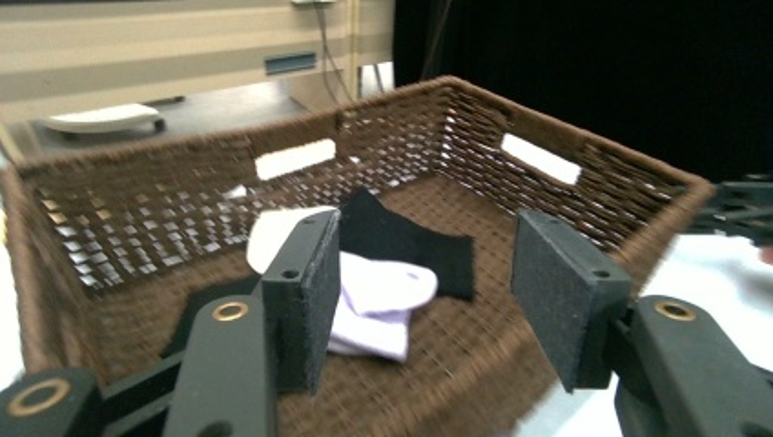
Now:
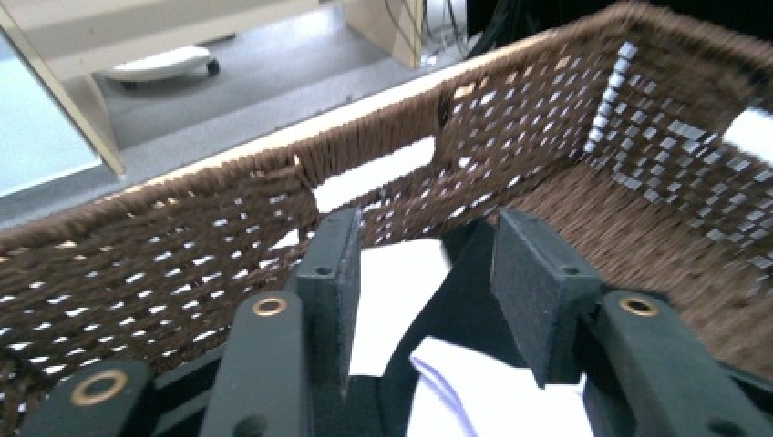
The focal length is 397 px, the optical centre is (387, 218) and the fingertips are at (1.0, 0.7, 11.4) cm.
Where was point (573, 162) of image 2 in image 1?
[436, 174]
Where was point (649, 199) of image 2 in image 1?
[479, 195]
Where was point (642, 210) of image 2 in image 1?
[473, 200]
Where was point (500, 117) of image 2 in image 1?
[376, 133]
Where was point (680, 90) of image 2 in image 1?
[478, 124]
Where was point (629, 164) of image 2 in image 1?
[464, 173]
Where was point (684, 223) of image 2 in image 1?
[496, 206]
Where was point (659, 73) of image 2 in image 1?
[468, 115]
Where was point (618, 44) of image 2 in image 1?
[447, 98]
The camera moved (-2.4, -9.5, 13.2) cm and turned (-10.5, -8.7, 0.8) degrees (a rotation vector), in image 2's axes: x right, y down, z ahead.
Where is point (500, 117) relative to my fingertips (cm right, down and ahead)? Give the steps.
Same point in image 1: (376, 133)
Lens distortion: small
With the camera's turn undone = (376, 133) rotated by (10.5, 8.7, -0.8) degrees = (436, 52)
Shift in y = 52 - 117 = -65 px
Pixels from centre = 52 - 218 = -166 px
Depth = (focal length * move down - pixels from centre * move ahead) / shift = (397 * (-9.5) - (-166) * 13.2) / (-65) = (-3771.5 - (-2191.2)) / (-65) = -1580.3 / (-65) = 24.3 cm
Right of the camera = (x - centre x) * depth / focal length = (500 - 387) * 24.3 / 397 = 6.9 cm
Down from the camera = (y - centre y) * depth / focal length = (117 - 218) * 24.3 / 397 = -6.2 cm
From the fingertips = (right, down, depth) - fingertips = (6.9, -6.2, 24.3) - (1.0, 0.7, 11.4) = (5.9, -6.9, 12.9) cm
Between the fingers? no
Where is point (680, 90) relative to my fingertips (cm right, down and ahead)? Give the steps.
Same point in image 1: (478, 124)
Lens distortion: small
With the camera's turn undone = (478, 124) rotated by (10.5, 8.7, -0.8) degrees = (551, 34)
Shift in x = 551 - 680 = -129 px
Pixels from centre = 551 - 387 = 164 px
Depth = (focal length * move right - pixels from centre * move ahead) / shift = (397 * (-2.4) - 164 * 13.2) / (-129) = (-952.8 - 2164.8) / (-129) = -3117.6 / (-129) = 24.2 cm
Right of the camera ~ 18.2 cm
Down from the camera ~ -7.9 cm
From the fingertips = (right, down, depth) - fingertips = (18.2, -7.9, 24.2) - (1.0, 0.7, 11.4) = (17.2, -8.6, 12.8) cm
Between the fingers? no
